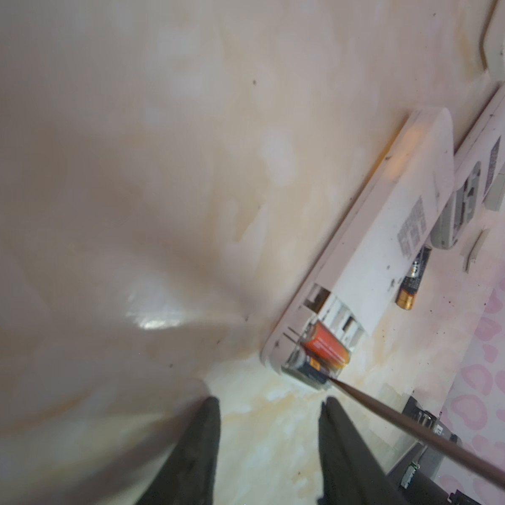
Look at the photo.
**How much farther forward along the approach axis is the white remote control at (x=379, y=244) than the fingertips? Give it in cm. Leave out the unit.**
4.1

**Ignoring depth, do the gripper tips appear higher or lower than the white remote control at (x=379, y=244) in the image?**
lower

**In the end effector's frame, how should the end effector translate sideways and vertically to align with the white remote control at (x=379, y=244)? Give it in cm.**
right: 4.6 and up: 3.9

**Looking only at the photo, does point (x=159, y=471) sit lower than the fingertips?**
yes

